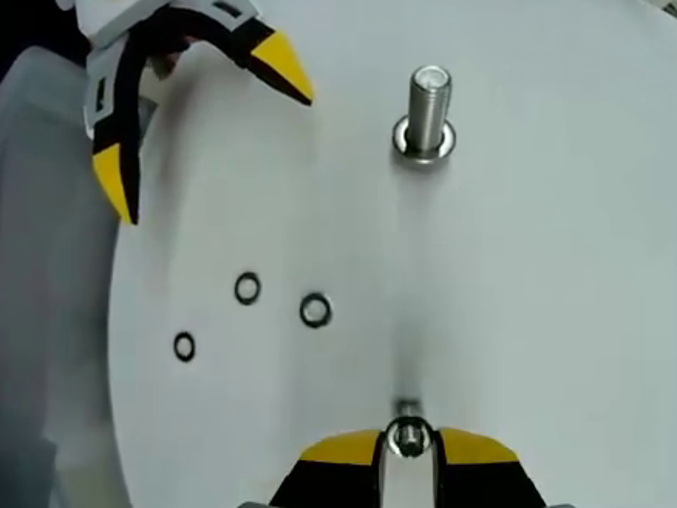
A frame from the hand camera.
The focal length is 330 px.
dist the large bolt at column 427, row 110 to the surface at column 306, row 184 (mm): 86
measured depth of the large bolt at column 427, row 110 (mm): 138
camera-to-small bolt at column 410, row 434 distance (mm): 115
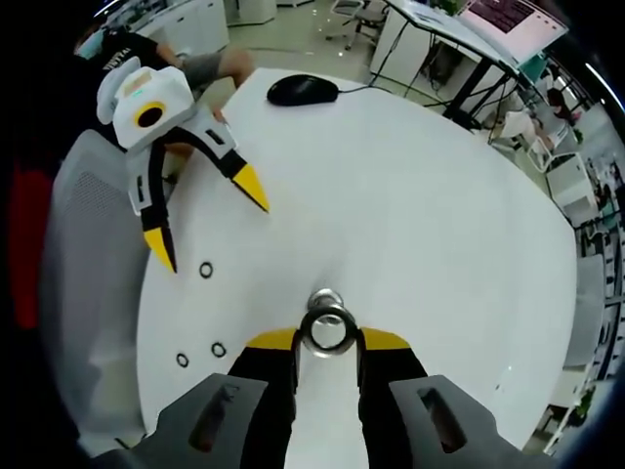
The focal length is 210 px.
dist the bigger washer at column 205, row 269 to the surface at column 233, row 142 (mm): 140
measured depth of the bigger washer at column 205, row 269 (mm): 207
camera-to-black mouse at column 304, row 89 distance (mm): 247
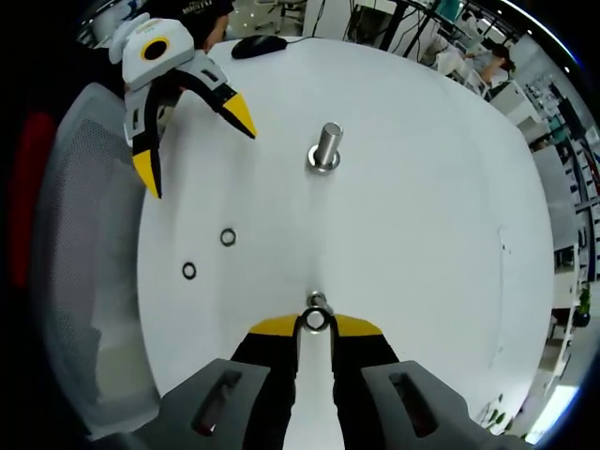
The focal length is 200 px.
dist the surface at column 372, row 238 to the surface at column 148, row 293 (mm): 274
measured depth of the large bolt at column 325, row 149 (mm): 179
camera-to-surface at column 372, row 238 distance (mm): 212
